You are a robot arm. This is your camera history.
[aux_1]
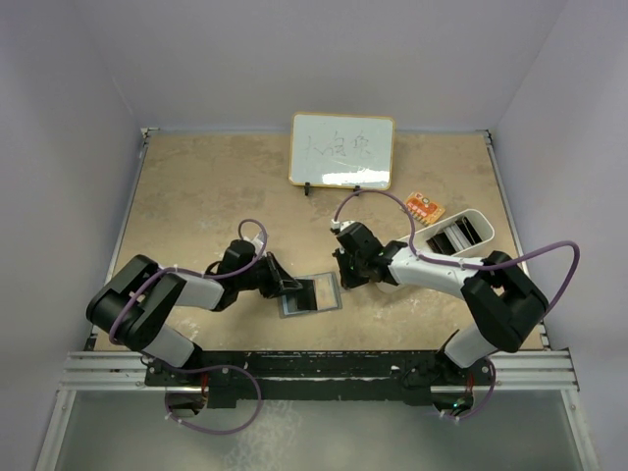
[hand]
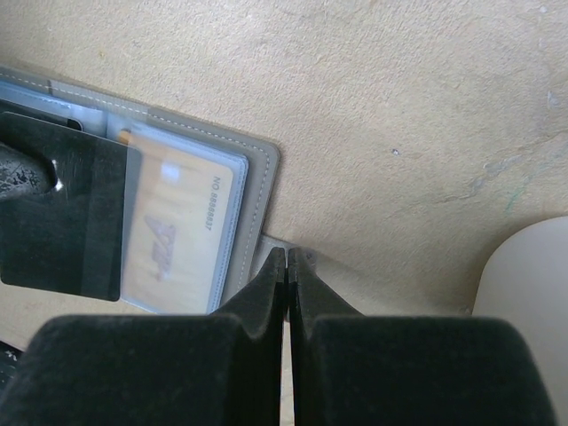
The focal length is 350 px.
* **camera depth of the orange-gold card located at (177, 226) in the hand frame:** 15.7 centimeters
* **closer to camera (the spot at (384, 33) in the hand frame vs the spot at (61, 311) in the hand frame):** the spot at (384, 33) in the hand frame
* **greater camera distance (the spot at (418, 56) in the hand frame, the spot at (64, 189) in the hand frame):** the spot at (64, 189) in the hand frame
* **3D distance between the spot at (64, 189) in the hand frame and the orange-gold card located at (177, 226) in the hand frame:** 5.3 centimeters
